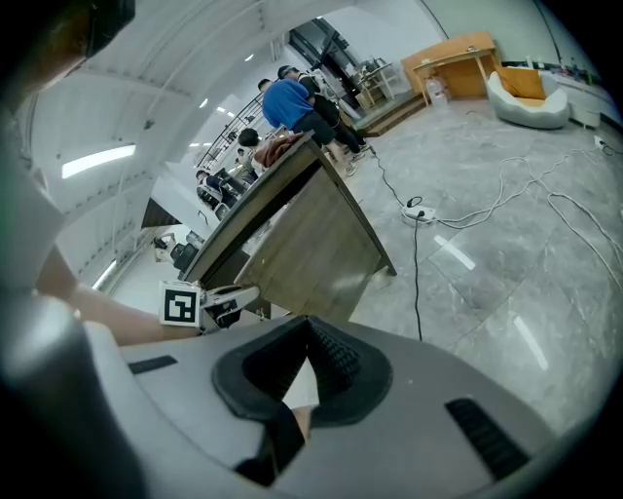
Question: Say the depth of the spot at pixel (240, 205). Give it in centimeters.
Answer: 40

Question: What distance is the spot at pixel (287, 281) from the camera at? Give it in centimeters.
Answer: 36

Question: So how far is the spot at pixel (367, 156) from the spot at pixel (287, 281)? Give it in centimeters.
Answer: 216

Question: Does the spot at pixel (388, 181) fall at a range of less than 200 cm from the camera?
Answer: Yes.

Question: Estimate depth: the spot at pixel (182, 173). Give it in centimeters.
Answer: 253

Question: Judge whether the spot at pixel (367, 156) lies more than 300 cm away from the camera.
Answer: No.

